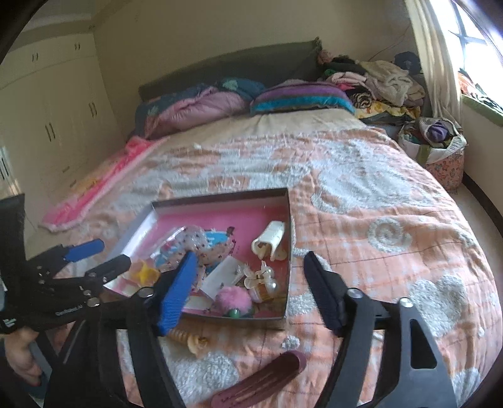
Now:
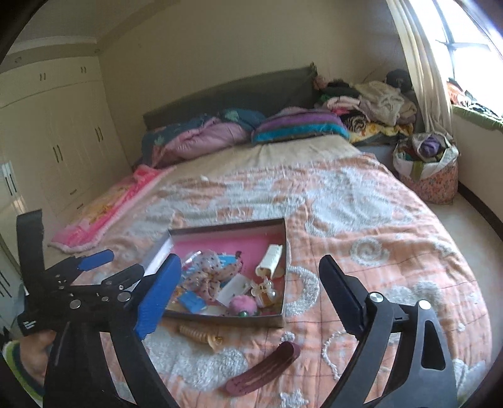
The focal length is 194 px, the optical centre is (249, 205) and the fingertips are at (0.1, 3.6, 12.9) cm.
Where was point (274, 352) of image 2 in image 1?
[272, 361]
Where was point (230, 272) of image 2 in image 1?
[218, 254]
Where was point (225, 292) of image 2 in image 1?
[212, 279]
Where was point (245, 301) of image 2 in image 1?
[236, 295]
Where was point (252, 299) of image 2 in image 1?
[246, 292]
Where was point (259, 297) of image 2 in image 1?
[255, 289]
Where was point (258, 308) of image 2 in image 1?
[253, 303]
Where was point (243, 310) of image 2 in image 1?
[233, 307]
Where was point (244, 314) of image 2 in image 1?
[235, 313]
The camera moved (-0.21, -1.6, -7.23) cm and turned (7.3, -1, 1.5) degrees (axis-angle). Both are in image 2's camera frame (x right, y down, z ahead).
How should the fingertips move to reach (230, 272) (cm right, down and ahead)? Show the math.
Same point in image 1: (218, 254)
Lens distortion: too large to triangulate
Estimated depth ≈ 31.1 cm
Right of the camera ≈ -3.3 cm
Down from the camera ≈ 11.3 cm
Offset = (right, down, depth) - fingertips = (-3.3, 11.3, 31.1) - (0.1, 3.6, 12.9) = (-3.4, 7.7, 18.2) cm
Between the fingers? no
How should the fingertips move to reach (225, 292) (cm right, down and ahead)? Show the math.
Same point in image 1: (212, 279)
Lens distortion: too large to triangulate
Estimated depth ≈ 28.5 cm
Right of the camera ≈ -3.9 cm
Down from the camera ≈ 13.8 cm
Offset = (right, down, depth) - fingertips = (-3.9, 13.8, 28.5) - (0.1, 3.6, 12.9) = (-4.0, 10.2, 15.6) cm
Between the fingers? no
